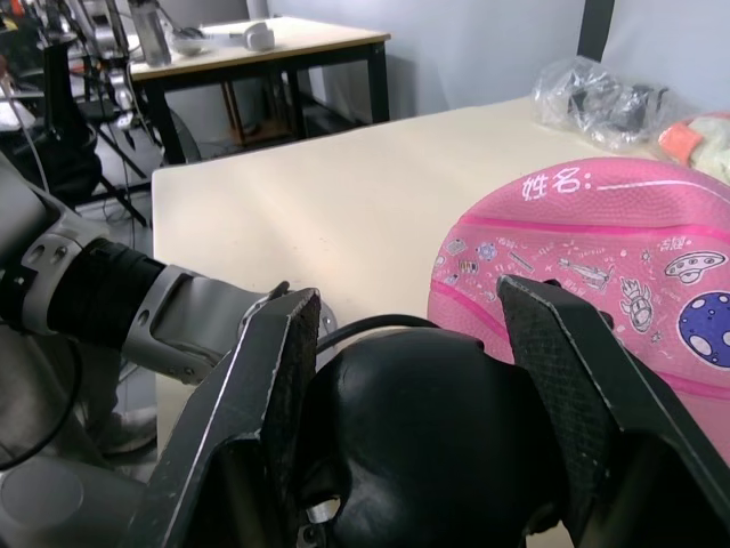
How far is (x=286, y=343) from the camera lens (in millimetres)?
70

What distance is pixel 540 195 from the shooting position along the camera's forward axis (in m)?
0.24

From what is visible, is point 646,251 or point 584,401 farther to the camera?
point 646,251

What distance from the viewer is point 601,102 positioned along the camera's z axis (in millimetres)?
660

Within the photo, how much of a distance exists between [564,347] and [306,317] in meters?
0.04

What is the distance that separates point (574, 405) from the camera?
0.06 metres

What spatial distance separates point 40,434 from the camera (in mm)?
347

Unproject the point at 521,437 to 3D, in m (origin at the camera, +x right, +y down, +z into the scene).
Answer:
(0.025, 0.025, 0.068)

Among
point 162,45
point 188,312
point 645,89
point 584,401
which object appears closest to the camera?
point 584,401

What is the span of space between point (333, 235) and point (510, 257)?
0.918 ft

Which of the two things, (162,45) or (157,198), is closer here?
(157,198)

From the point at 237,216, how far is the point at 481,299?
0.39 m

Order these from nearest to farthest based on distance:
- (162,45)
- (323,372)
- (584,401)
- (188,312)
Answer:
(584,401)
(323,372)
(188,312)
(162,45)

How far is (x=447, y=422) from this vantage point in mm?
66

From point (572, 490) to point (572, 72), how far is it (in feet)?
2.64

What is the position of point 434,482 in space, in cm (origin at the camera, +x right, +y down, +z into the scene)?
(1.1, 2.9, 6.1)

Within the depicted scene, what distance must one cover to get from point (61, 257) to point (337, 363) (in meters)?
0.21

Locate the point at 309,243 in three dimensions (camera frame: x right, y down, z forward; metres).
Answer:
(-0.052, -0.032, 0.490)

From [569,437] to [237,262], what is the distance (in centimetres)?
43.7

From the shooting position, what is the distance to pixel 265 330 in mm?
72

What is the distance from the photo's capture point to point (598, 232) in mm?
219

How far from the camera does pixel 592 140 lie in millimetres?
661
